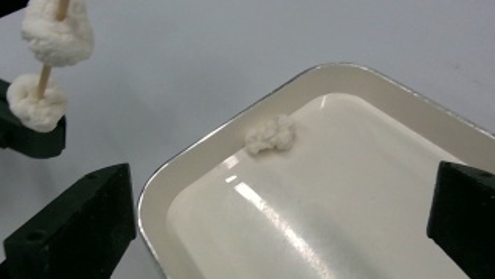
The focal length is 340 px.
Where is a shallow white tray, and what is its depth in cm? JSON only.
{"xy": [298, 256], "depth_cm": 15.0}
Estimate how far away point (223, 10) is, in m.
0.298
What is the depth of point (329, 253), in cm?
14.9
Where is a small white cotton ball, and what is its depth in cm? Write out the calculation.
Location: (38, 111)
Opposite edges: (15, 79), (57, 121)
Apparent size = √((57 − 15)² + (121 − 79)²) = 59 px
True size ≈ 2.3 cm
Distance = focal length × true size ÷ apparent size = 340 × 2.3 ÷ 59 = 13.3 cm
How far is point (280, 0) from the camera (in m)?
0.289
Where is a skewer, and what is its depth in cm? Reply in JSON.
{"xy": [61, 11], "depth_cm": 10.8}
